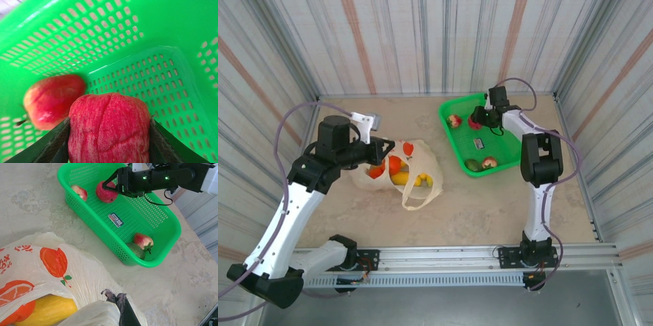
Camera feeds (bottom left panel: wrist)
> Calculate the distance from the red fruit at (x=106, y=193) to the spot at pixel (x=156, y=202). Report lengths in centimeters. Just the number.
17.6
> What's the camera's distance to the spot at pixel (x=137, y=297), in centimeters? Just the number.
45.7
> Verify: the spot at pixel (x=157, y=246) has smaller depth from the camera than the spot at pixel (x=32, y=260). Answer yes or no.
No.
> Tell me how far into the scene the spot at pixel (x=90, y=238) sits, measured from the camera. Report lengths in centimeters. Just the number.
48.4
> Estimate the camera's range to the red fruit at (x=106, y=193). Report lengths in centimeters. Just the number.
50.4
